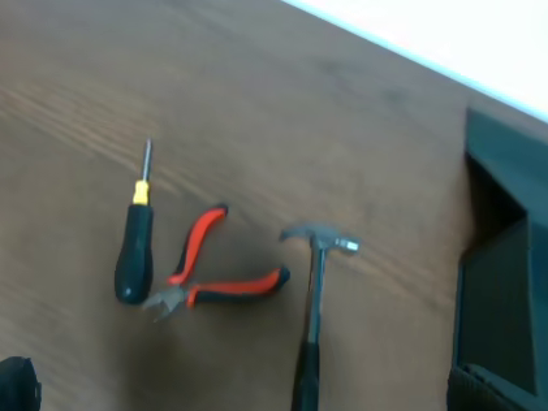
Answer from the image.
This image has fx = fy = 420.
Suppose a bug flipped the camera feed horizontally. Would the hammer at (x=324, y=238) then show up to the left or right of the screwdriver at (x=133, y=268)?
left
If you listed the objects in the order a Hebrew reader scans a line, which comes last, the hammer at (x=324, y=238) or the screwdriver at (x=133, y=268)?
the screwdriver
